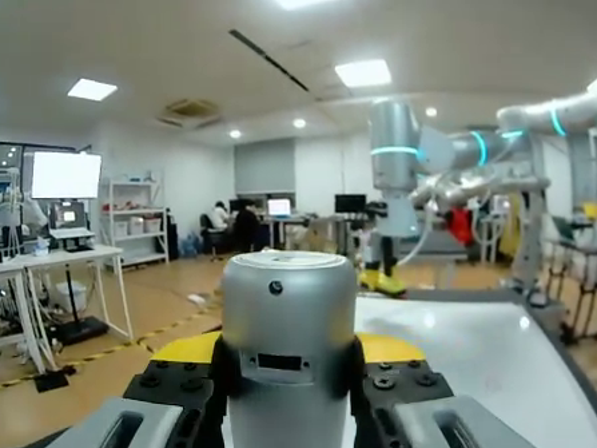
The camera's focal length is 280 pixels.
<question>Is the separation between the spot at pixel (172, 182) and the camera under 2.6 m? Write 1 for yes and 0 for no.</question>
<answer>0</answer>
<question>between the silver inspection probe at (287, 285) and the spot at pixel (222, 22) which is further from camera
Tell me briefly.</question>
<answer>the spot at pixel (222, 22)</answer>
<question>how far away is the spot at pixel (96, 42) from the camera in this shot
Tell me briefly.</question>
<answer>Maybe 1.78 m.</answer>
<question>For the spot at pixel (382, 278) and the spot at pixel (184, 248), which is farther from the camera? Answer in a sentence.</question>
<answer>It's the spot at pixel (184, 248).</answer>
